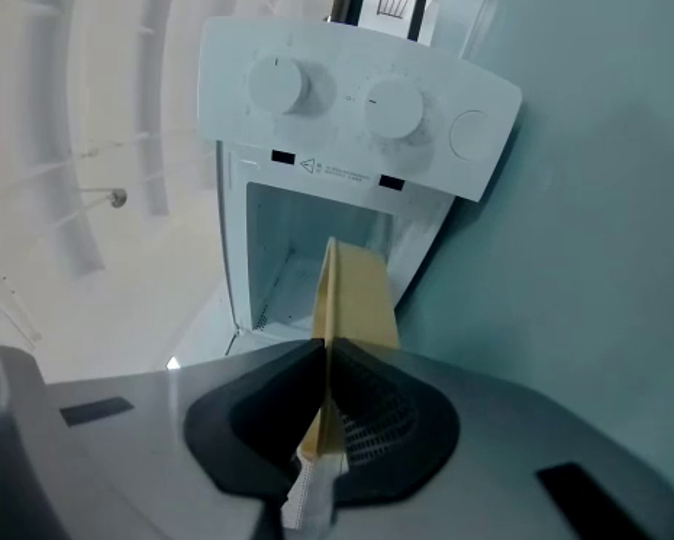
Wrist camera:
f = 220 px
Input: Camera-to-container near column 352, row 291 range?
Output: 14.3cm
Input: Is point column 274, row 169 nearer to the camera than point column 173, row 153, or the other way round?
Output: point column 274, row 169
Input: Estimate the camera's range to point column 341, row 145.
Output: 14.1cm
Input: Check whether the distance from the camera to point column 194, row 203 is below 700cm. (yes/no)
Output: yes
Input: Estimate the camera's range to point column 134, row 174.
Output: 223.1cm
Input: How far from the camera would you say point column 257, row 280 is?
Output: 33.0cm
